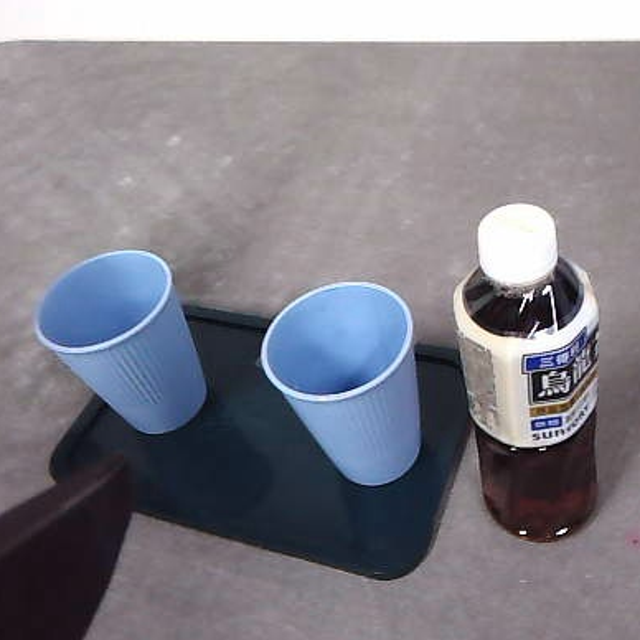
If a gripper can open just wide enough to grasp the blue cup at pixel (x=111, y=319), can it open wide enough to grasp the cap at pixel (x=517, y=233)?
=> yes
Looking at this photo, which side of the cap at pixel (x=517, y=233) holds the blue cup, left or right?
=> left
To lose sight of the bottle at pixel (x=525, y=307) as quickly as possible by panning, which way should the camera go, left or right?
=> left
If a function returns true when its first argument is nearer the camera, does `check(the cap at pixel (x=517, y=233), the blue cup)` return true?
=> yes
If I poke the cap at pixel (x=517, y=233) on its right side, will it slide toward the centre of the photo?
=> yes
If a box is put right beside the bottle at pixel (x=525, y=307) on its right-hand side in the picture, is it horizontally closer to the blue cup than the bottle at pixel (x=525, y=307) is?
=> no
